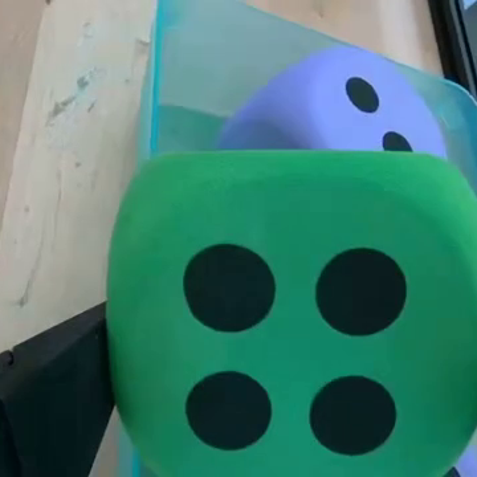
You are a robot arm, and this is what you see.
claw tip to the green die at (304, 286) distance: 0.032 m
